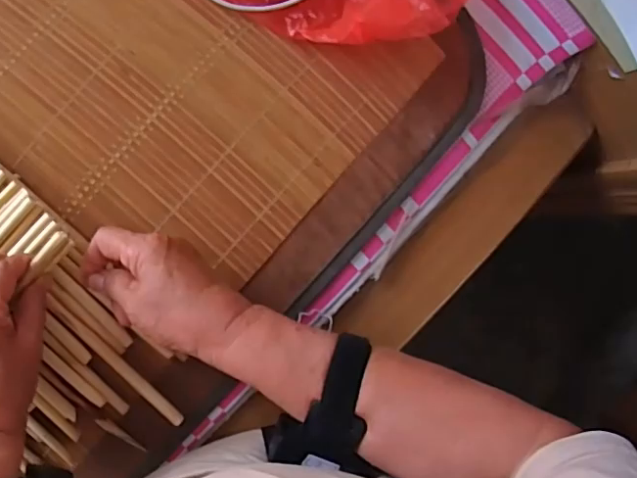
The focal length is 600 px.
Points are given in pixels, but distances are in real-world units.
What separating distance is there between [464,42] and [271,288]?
26.6 cm

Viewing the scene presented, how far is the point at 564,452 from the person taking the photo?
0.299m

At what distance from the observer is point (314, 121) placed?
45.7 cm

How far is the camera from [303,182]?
45.6 centimetres

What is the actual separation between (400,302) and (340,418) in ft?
0.533

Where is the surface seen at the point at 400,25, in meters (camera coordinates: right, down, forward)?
(0.067, -0.158, 0.425)

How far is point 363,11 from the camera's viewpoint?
16.77 inches

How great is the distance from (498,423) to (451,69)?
293 mm

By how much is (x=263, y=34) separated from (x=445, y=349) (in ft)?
3.870

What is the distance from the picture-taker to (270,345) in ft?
1.135

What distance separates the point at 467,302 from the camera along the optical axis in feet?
4.713

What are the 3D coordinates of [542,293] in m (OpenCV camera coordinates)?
(0.565, 0.109, 1.431)

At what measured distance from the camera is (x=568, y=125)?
526mm

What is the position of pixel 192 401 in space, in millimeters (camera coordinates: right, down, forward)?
(-95, 123, 436)

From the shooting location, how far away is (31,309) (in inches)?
13.70

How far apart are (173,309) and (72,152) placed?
0.157m

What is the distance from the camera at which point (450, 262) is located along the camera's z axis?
497 mm

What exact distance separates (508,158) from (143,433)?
382 mm
